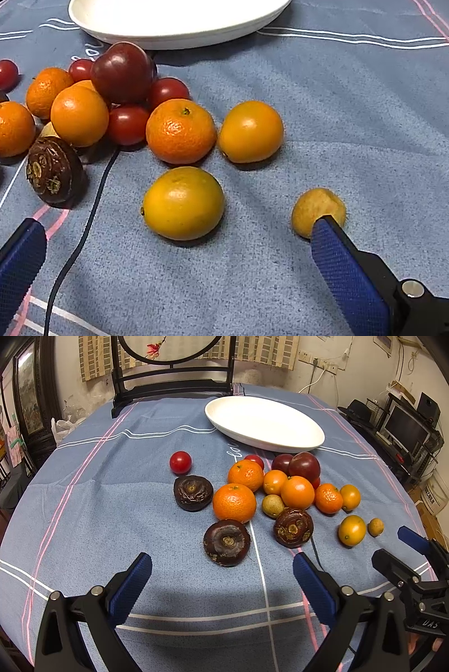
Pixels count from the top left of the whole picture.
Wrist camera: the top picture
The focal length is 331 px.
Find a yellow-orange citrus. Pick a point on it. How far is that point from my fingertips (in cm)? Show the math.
Where the fingertips would meet: pixel (183, 217), depth ≈ 12.9 cm
Yellow-orange citrus: pixel (184, 203), depth ≈ 15.3 cm
Forward = object depth - fingertip depth = 15.3 - 12.9 = 2.4 cm
Right of the fingertips ≈ 0.1 cm
Down from the fingertips ≈ 0.0 cm
Total distance = √(forward² + right² + down²) = √(2.4² + 0.1² + 0.0²) = 2.4 cm
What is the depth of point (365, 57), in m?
0.266
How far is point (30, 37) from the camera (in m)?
0.372
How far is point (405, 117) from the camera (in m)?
0.206
